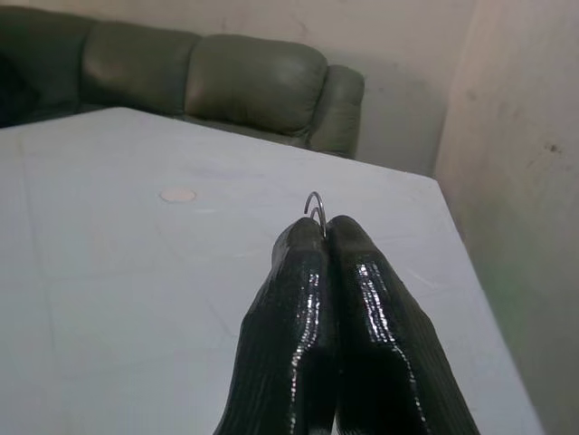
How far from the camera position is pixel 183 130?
2.861 feet

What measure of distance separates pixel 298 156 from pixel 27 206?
532 mm

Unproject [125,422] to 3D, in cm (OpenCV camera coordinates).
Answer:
(-8.5, 11.0, 18.9)

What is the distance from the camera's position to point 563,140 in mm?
643

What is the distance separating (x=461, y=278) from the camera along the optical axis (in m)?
0.38

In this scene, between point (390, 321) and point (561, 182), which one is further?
point (561, 182)

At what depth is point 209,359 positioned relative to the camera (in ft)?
0.78

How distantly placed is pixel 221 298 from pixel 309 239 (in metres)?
0.23

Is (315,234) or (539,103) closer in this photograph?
(315,234)

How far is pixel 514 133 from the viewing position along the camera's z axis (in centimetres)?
83.5

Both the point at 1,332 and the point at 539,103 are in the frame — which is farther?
the point at 539,103

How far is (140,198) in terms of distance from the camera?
44.8 cm

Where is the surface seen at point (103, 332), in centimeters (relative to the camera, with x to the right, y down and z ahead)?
(-12.5, 8.1, 24.5)

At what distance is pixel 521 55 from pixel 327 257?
1.07 meters

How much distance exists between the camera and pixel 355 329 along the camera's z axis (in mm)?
63

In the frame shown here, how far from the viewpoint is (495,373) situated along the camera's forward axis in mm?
261

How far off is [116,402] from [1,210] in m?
0.28

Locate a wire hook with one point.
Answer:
[314, 205]
